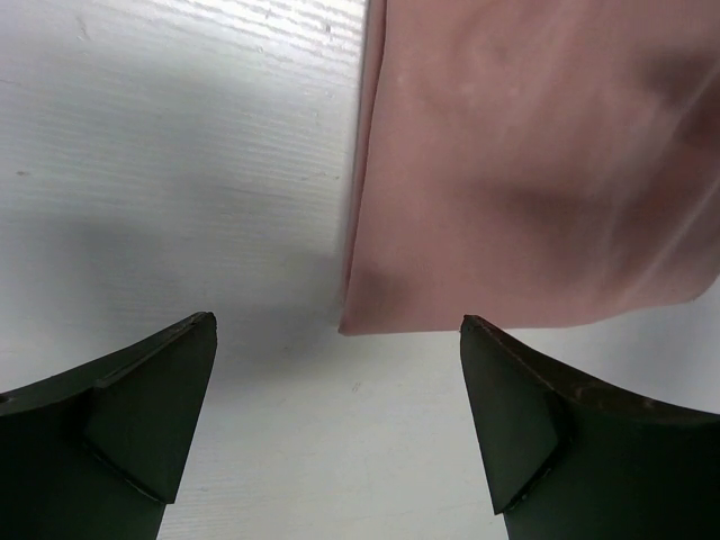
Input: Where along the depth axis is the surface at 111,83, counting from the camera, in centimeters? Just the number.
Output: 15
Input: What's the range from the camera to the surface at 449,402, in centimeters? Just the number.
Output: 27
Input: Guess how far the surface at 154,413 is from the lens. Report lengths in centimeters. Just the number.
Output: 11
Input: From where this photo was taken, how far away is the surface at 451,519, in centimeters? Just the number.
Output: 32
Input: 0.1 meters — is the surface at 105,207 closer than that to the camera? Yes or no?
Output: no
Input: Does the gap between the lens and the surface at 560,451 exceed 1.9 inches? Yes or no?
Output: yes
